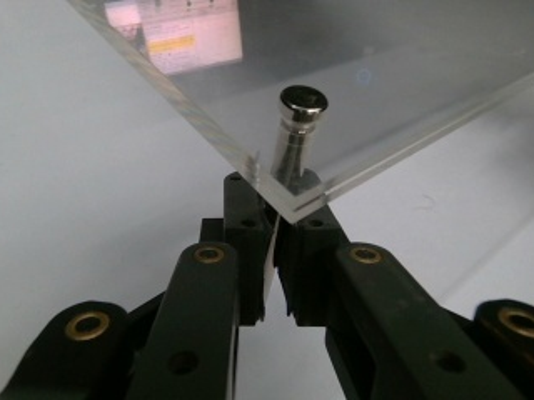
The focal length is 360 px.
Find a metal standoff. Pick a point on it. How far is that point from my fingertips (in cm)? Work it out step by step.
Where the fingertips would meet: at (274, 206), depth ~ 11.2 cm
Metal standoff: at (302, 100), depth ~ 8.4 cm
Forward = object depth - fingertip depth = 8.4 - 11.2 = -2.8 cm
Right of the fingertips ~ 0.4 cm
Down from the fingertips ~ -2.5 cm
Straight-line distance = sqrt(forward**2 + right**2 + down**2) = sqrt((-2.8)**2 + 0.4**2 + (-2.5)**2) = 3.8 cm
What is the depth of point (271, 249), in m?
0.09
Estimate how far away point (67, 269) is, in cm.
12.3
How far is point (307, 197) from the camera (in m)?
0.09
